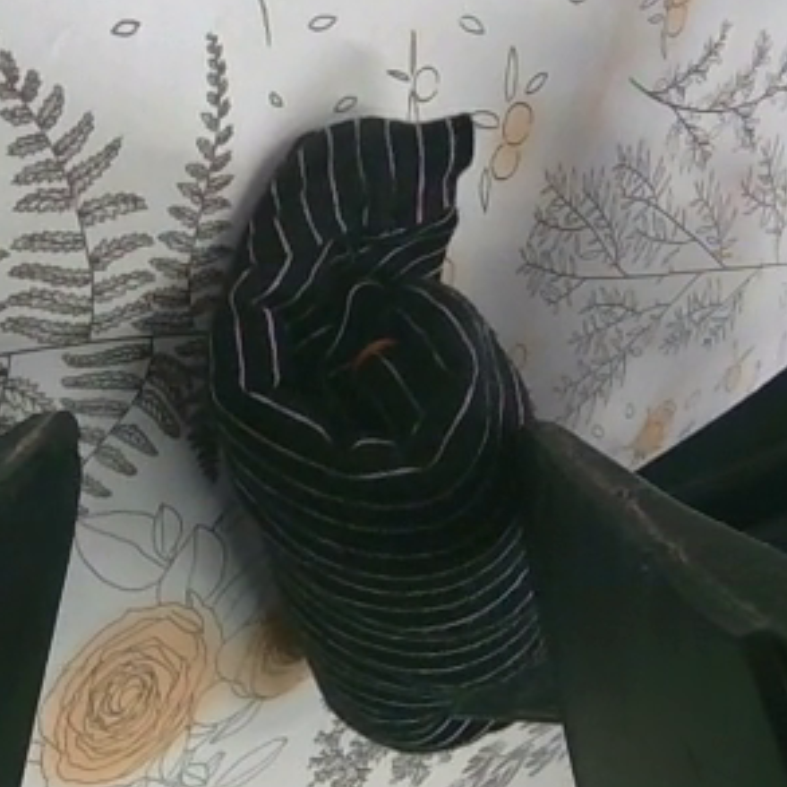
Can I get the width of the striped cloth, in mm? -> 51
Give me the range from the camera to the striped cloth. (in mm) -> 170
